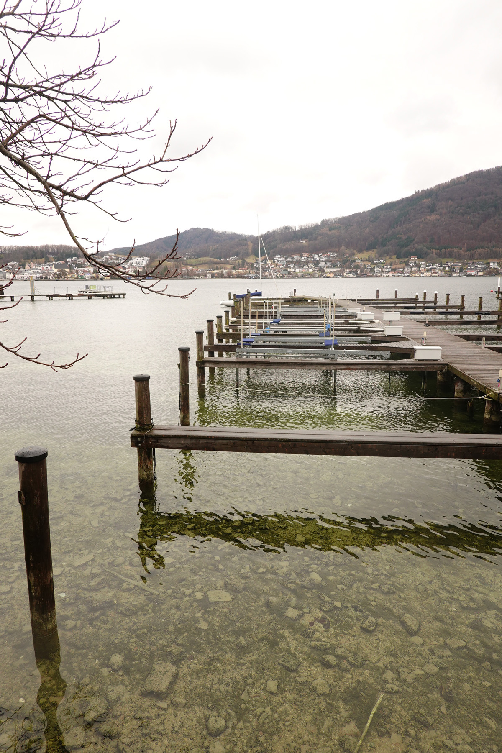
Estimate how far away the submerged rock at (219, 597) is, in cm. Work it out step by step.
Edges: (207, 597), (231, 595)
True size ≈ 28.0 cm
Size in pixels = √((231 − 207)² + (597 − 595)²) = 24 px
Focal length ≈ 420 px
Depth = focal length × true size ÷ size in pixels = 420 × 28.0 ÷ 24 = 490.0 cm
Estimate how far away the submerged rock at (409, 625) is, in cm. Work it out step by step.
Edges: (401, 616), (418, 630)
True size ≈ 24.1 cm
Size in pixels = √((418 − 401)² + (630 − 616)²) = 22 px
Depth = focal length × true size ÷ size in pixels = 420 × 24.1 ÷ 22 = 460.1 cm
